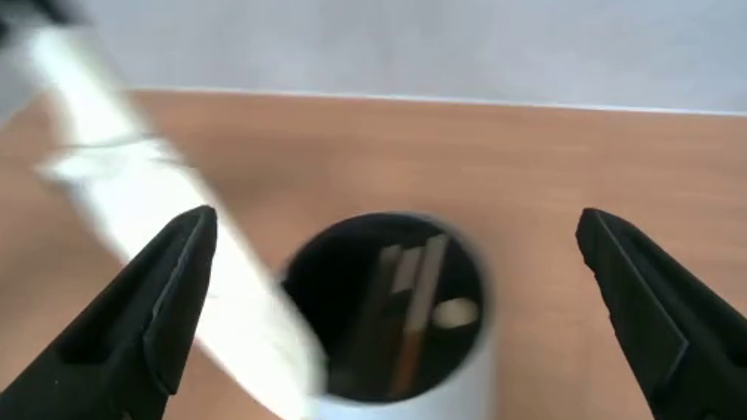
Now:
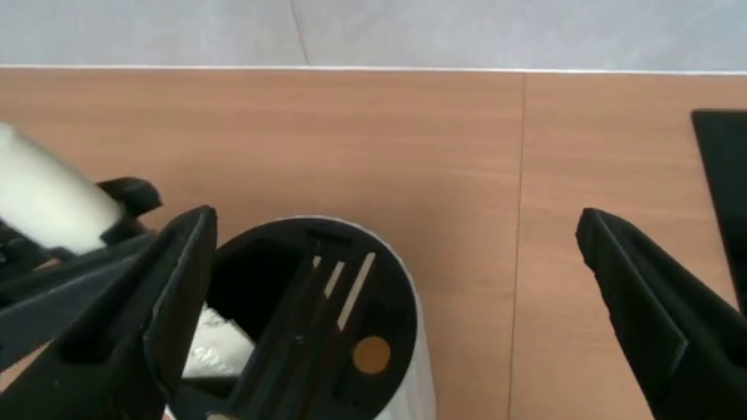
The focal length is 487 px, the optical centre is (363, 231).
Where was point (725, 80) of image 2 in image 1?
out of view
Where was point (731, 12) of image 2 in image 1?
out of view
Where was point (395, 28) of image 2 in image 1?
[475, 62]
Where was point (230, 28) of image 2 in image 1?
[320, 56]
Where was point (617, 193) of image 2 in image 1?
[690, 230]
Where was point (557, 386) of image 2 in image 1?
[622, 412]
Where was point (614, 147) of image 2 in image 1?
[689, 185]
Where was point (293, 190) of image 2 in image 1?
[370, 208]
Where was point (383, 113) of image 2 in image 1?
[458, 141]
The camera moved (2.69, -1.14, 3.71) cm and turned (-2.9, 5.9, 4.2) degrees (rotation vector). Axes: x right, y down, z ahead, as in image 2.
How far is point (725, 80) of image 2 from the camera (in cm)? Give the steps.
In image 1: out of view, so can't triangulate
Estimated depth: about 61.0 cm
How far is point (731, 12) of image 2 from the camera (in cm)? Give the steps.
In image 1: out of view, so can't triangulate
Estimated depth: about 55.2 cm
